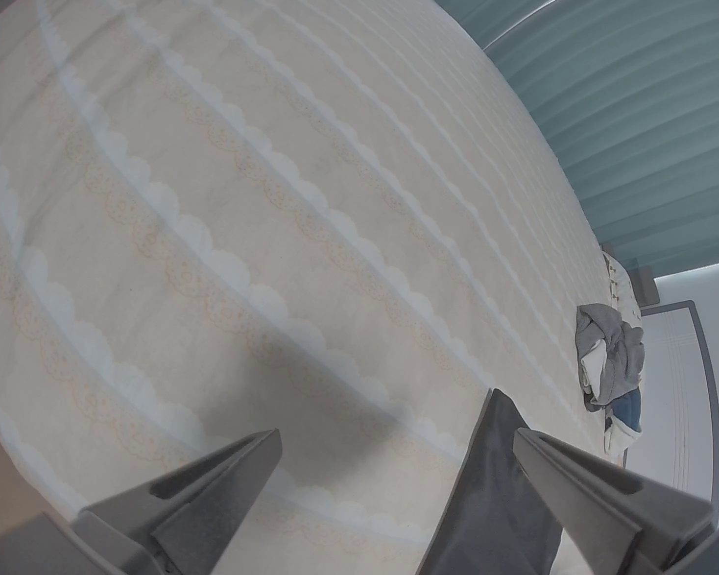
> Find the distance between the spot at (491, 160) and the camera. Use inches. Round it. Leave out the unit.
14
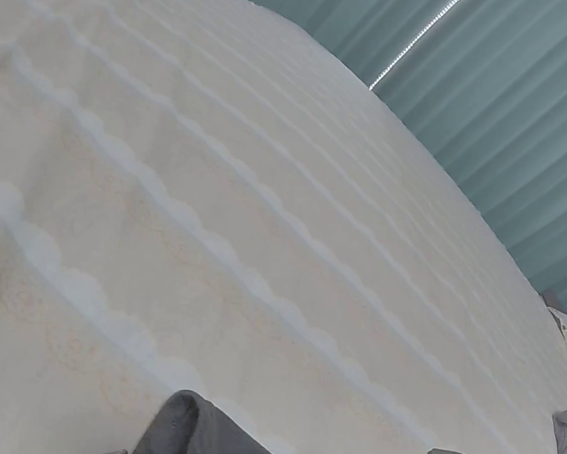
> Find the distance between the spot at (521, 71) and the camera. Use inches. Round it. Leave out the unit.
45
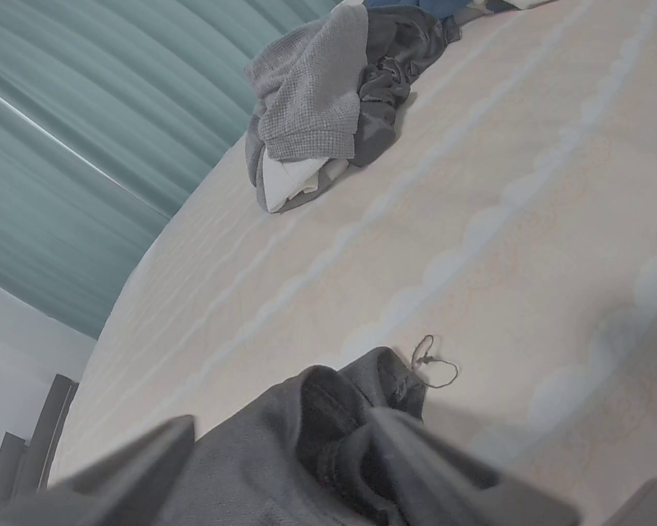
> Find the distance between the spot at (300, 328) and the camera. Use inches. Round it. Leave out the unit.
7
